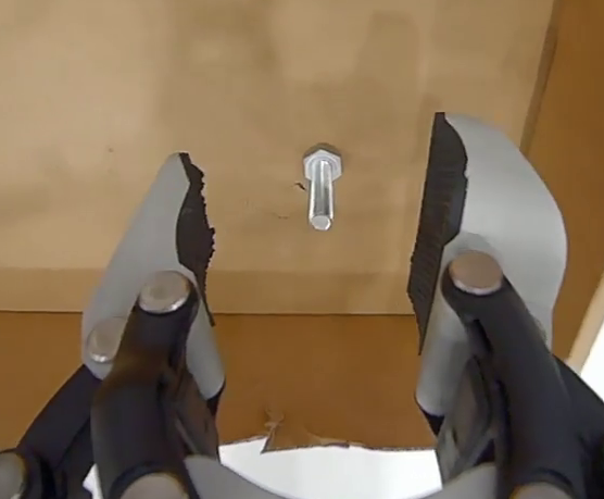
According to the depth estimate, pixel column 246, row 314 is 0.243 meters from the camera.
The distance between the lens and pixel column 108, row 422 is 0.075 meters.
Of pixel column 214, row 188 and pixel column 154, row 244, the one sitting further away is pixel column 214, row 188.
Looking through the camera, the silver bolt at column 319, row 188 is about 0.178 meters away.
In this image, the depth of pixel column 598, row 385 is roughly 0.284 meters.
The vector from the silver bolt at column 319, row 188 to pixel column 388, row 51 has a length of 0.052 meters.
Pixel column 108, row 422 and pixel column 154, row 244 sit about 0.035 meters from each other.
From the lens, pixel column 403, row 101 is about 0.177 meters away.
